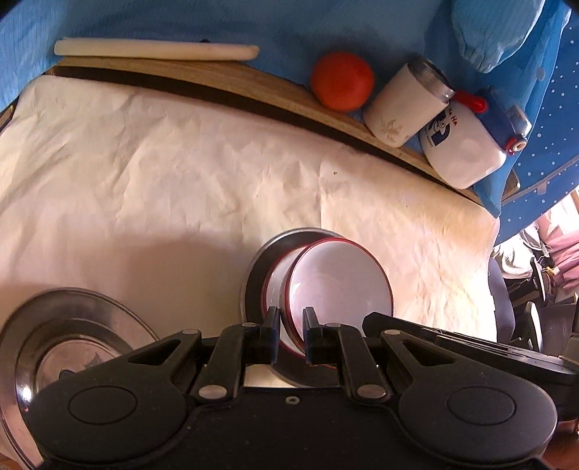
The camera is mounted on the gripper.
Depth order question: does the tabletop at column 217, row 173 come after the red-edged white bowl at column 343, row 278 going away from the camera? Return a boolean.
True
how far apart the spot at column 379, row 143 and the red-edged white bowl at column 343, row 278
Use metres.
Approx. 0.21m
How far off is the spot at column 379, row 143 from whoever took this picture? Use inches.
Approx. 12in
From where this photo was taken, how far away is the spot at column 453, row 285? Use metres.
Approx. 0.35m
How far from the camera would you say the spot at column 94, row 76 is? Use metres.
Approx. 0.20m
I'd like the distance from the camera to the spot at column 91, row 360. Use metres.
Approx. 0.14m
